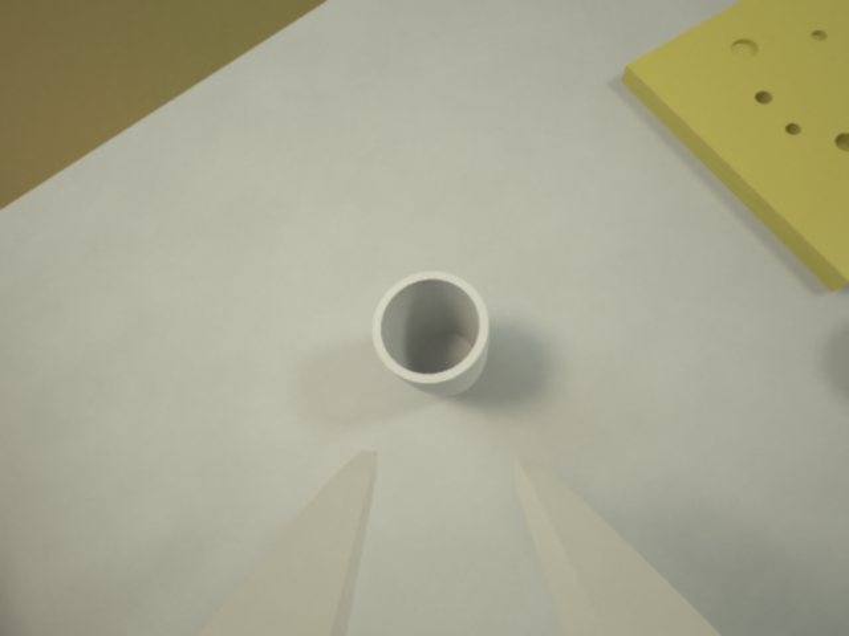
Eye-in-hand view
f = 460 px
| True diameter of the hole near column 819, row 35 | 9 mm |
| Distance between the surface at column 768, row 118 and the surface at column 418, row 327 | 249 mm |
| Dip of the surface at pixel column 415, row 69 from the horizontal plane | 0° |
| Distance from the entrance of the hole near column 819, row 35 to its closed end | 3 mm |
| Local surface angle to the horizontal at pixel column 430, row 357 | 0° |
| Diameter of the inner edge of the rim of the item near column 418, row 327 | 45 mm |
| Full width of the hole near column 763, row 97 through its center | 10 mm |
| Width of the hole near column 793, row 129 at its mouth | 9 mm |
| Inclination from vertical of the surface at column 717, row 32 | 90° |
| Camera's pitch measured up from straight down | 21° |
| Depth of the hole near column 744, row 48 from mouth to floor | 3 mm |
